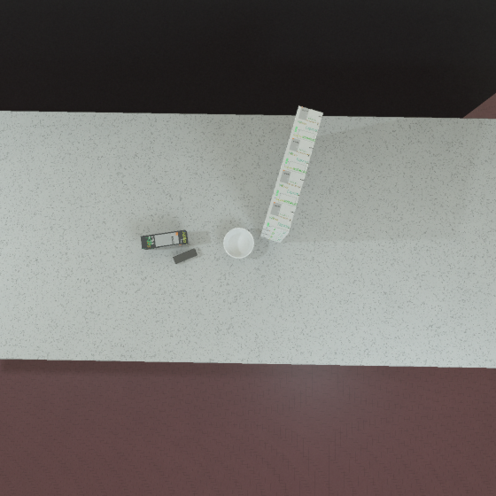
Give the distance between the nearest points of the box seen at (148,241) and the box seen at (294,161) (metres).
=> 0.160m
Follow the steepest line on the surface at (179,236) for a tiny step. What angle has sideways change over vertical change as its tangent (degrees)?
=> 90°
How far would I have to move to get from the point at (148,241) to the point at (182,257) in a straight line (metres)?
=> 0.081m
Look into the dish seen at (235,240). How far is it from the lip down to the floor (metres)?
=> 0.019m
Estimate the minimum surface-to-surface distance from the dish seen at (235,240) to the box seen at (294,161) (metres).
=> 0.017m
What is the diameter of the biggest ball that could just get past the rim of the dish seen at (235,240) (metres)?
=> 0.063m
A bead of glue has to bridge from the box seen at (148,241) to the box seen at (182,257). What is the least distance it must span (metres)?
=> 0.015m
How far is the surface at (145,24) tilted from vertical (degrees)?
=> 0°
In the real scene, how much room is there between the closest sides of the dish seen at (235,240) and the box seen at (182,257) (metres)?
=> 0.063m
